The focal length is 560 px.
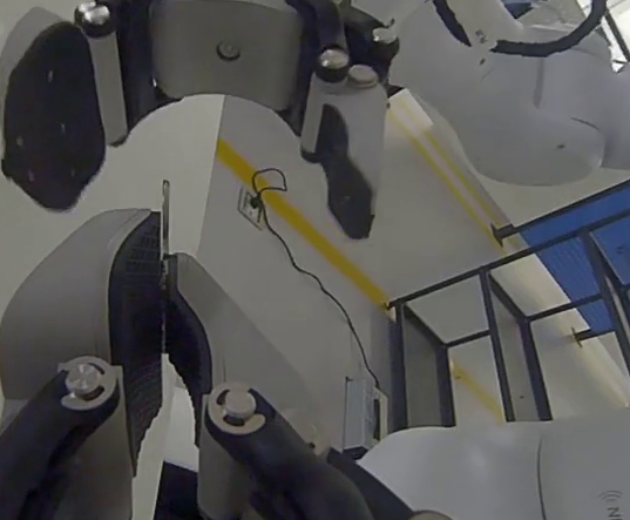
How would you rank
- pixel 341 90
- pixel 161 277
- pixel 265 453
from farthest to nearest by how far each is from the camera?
pixel 341 90, pixel 161 277, pixel 265 453

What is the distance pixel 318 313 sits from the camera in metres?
1.962

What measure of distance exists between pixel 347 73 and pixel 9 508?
0.476 ft

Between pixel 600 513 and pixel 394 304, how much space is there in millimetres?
1997

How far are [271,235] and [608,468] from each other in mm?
1573

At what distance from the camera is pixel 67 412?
7.7 cm

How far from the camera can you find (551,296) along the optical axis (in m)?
4.261

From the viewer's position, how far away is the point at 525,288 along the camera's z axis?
151.59 inches

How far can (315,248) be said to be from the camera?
6.961 feet

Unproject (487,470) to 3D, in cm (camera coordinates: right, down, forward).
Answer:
(12.4, 15.4, 44.6)

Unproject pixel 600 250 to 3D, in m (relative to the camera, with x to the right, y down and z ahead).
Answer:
(0.887, -0.029, 2.013)

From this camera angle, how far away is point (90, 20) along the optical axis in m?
0.157

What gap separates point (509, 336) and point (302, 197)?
871 millimetres

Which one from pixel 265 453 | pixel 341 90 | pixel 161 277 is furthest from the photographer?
pixel 341 90

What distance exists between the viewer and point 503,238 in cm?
421.2

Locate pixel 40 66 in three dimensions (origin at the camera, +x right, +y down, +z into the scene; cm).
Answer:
(-7.4, -5.4, 14.1)

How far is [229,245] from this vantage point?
169.9cm

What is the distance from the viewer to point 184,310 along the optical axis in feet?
0.356

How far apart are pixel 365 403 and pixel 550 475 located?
1.434m

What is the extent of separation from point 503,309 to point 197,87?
6.942 feet

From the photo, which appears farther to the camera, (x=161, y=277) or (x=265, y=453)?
(x=161, y=277)

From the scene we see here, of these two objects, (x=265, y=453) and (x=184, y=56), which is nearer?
(x=265, y=453)
